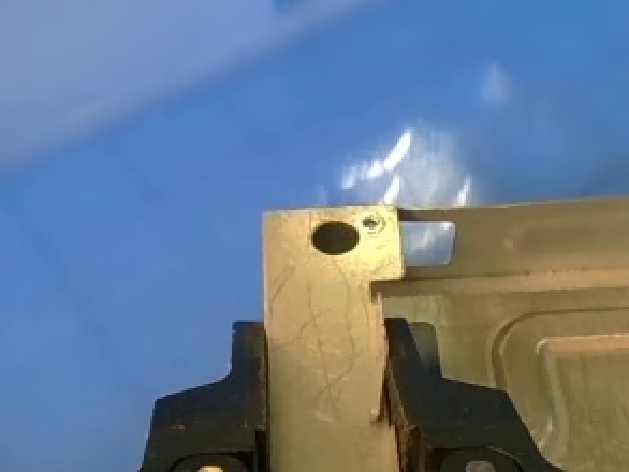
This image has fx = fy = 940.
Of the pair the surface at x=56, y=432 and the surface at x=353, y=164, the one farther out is the surface at x=353, y=164.
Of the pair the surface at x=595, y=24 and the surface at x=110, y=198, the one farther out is the surface at x=595, y=24.
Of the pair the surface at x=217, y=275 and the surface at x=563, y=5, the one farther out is the surface at x=563, y=5.
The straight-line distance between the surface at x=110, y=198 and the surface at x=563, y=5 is 6.9 in.
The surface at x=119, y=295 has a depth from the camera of 10.3 in.
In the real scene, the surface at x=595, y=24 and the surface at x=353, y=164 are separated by 4.2 in, point to point.
